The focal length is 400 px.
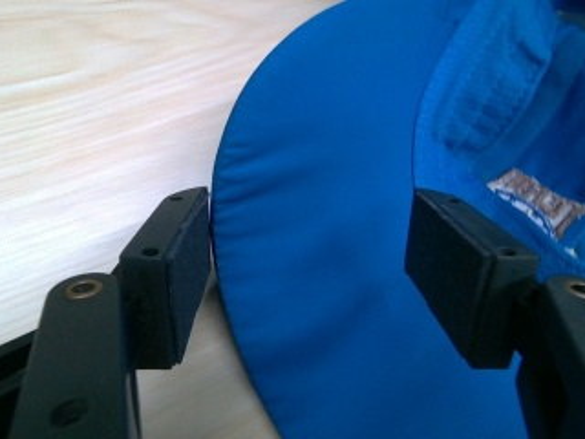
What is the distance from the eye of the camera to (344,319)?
0.350ft

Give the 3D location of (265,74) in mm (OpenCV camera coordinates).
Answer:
(-8, -44, 120)

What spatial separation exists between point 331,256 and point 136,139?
0.240 ft

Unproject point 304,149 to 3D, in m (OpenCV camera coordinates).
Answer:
(0.004, -0.022, 0.122)

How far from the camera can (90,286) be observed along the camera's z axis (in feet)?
0.208

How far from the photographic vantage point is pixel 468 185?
14.6 cm

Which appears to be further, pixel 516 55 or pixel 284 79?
pixel 516 55

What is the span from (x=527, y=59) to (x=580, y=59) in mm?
24

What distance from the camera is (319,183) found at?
0.121m

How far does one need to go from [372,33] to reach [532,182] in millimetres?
83

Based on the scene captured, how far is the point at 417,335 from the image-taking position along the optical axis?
0.109 meters

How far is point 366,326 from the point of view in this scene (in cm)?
10.7

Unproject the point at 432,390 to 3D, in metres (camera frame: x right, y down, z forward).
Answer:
(0.036, 0.044, 0.103)

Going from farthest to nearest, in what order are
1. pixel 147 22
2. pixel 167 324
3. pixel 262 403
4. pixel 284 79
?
pixel 147 22 > pixel 284 79 > pixel 262 403 > pixel 167 324

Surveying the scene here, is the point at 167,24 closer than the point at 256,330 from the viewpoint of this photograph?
No

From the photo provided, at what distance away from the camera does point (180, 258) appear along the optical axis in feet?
0.240

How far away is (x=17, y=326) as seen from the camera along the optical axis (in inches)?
3.85

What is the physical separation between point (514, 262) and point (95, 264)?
10.1 cm

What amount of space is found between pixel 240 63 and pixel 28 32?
7.5 cm

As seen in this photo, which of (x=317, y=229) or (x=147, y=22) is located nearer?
(x=317, y=229)

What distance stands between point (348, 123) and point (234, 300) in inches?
2.76

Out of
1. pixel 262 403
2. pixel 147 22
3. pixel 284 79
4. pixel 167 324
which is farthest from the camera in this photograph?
pixel 147 22

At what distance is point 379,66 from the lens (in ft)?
0.465
